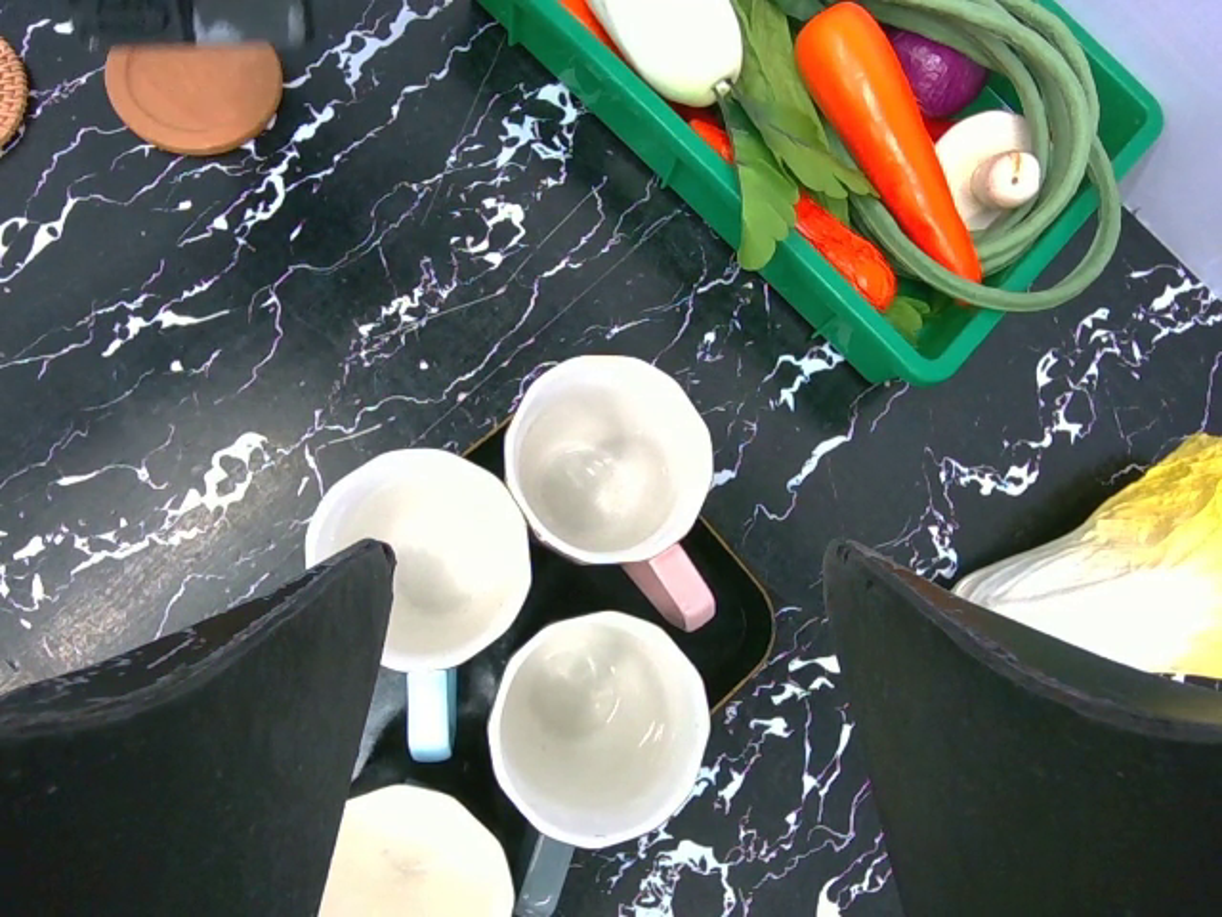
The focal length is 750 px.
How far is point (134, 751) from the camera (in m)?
0.069
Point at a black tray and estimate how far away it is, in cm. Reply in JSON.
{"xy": [732, 648], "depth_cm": 40.0}
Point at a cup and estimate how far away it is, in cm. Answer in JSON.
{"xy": [608, 447], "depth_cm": 31.4}
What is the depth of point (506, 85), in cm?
44.3
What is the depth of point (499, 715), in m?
0.270
